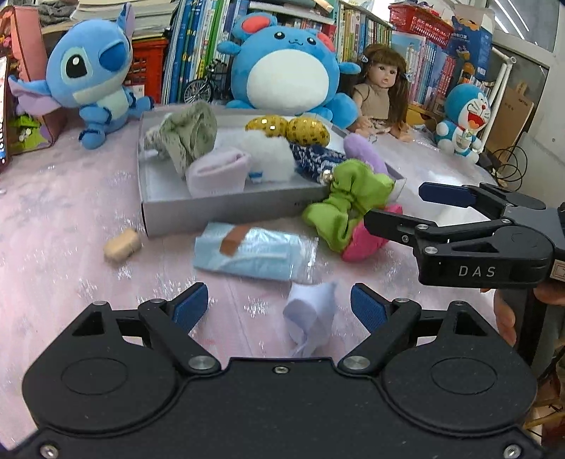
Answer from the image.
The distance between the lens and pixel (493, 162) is seventy-one centimetres.
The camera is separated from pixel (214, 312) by sixteen centimetres.
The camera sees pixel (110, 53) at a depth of twenty-three centimetres.
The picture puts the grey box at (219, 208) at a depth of twenty-one centimetres.
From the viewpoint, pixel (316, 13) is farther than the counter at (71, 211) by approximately twenty-seven centimetres.
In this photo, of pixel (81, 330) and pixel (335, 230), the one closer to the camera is pixel (81, 330).
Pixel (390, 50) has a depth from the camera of forty-six centimetres.
